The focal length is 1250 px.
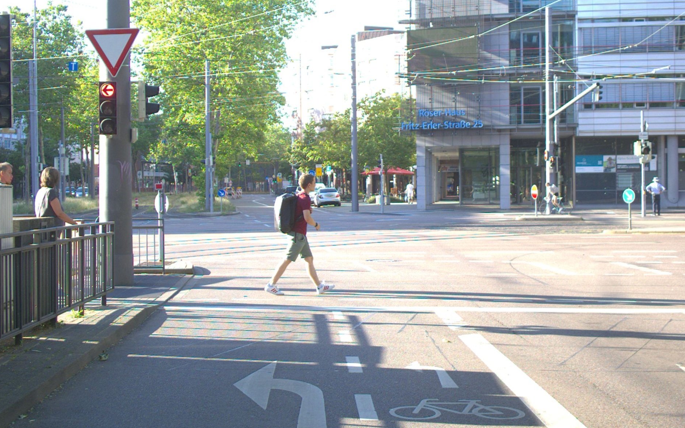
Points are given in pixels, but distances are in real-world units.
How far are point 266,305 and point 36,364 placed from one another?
21.1ft

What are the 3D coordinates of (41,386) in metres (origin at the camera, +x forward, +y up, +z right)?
(8.86, -1.21, -2.13)

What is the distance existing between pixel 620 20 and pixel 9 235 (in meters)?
65.0

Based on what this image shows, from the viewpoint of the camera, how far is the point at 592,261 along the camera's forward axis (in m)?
26.0

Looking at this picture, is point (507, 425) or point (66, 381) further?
point (66, 381)

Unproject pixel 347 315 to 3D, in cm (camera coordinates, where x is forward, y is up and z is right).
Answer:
(1489, -120, 6)

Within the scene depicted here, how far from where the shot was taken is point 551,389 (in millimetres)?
9525

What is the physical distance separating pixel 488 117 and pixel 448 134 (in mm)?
3358

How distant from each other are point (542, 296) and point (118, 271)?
20.2ft

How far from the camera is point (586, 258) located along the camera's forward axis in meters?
27.3

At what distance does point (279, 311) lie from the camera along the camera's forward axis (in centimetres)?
1523

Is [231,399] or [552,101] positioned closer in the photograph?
[231,399]

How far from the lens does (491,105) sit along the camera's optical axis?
7413 cm

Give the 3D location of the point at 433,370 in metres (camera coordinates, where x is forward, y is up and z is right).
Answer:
(10.51, -1.30, 0.76)

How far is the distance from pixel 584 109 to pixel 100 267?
6234cm

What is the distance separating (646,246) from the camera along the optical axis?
3115 centimetres

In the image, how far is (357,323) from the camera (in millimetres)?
14002

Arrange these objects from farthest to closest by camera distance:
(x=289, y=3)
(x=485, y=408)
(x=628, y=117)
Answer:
(x=289, y=3) > (x=628, y=117) > (x=485, y=408)

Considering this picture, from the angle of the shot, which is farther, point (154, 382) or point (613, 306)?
point (613, 306)

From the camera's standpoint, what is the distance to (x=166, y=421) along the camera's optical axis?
8092 mm

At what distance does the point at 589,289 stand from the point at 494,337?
22.1ft

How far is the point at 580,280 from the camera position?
2079 cm

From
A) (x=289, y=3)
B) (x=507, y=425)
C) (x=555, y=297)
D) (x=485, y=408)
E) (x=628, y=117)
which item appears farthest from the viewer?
(x=289, y=3)
